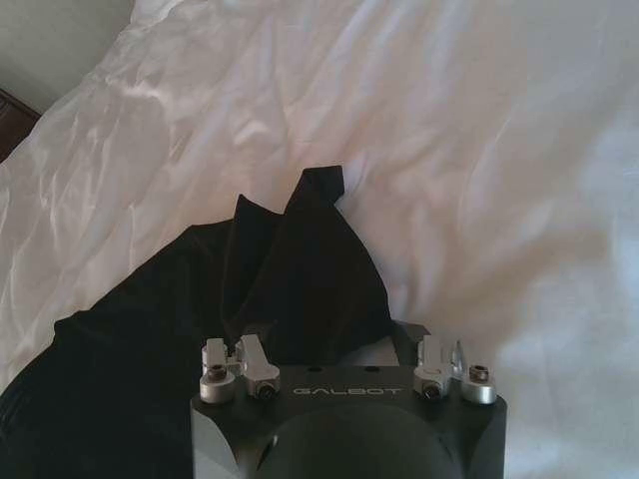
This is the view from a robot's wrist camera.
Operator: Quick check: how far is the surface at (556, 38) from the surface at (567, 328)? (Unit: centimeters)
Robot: Around 17.8 cm
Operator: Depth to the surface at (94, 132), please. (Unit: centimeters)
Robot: Around 78.0 cm
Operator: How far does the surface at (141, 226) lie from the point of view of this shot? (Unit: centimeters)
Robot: Around 43.5 cm
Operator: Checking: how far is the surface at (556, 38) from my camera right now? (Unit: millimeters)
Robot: Around 233 mm
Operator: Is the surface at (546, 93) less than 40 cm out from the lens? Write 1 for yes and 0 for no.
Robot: 1
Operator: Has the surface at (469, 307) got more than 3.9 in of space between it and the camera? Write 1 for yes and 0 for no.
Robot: 1
